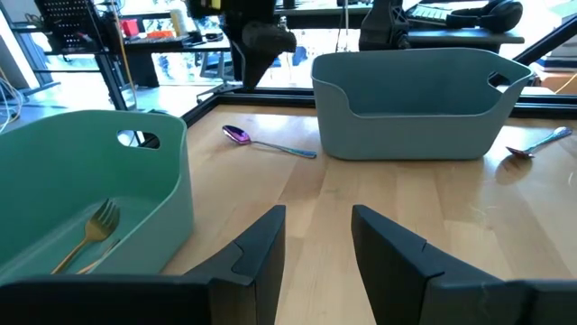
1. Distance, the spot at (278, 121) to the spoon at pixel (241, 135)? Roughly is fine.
97 millimeters
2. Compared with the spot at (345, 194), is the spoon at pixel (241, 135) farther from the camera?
yes
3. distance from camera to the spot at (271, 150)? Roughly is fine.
473 millimeters
